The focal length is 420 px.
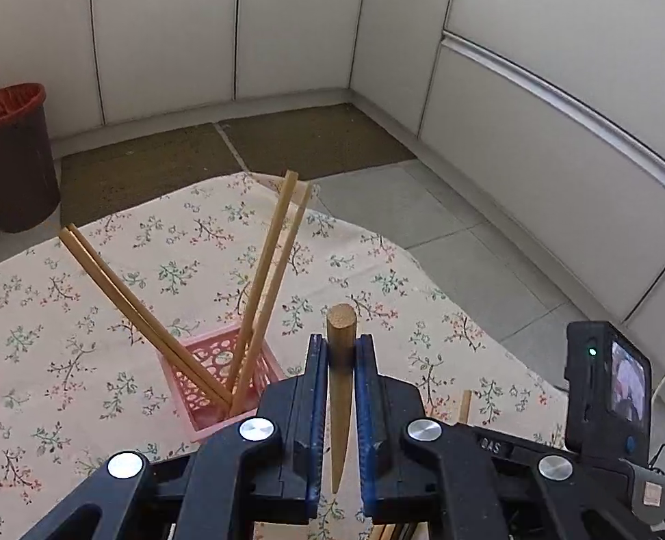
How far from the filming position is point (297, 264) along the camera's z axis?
0.500 metres

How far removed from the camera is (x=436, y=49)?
0.947 meters

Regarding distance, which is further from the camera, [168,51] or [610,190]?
[168,51]

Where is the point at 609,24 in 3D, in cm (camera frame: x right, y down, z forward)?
(49.0, -42.9, 53.2)

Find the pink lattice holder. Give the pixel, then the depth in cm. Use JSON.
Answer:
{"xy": [224, 369], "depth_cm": 30.7}

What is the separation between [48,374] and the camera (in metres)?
0.348

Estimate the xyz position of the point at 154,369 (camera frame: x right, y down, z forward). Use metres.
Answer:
(-0.172, 0.098, 0.377)

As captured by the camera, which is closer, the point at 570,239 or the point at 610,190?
the point at 610,190

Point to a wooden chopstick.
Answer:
(341, 385)

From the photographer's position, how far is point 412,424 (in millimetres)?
82

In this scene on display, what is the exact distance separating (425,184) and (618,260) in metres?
0.582

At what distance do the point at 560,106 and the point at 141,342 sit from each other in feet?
2.675

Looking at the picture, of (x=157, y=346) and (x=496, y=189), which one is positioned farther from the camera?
(x=496, y=189)

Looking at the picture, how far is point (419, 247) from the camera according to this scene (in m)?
0.948

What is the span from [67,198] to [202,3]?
24.72 inches

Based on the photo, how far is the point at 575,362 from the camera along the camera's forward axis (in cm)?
21.0

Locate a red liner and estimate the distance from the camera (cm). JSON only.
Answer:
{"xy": [4, 106], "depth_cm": 75.8}

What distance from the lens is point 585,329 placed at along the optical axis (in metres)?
0.215

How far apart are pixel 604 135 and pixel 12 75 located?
1.376 metres

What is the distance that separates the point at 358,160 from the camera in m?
1.174
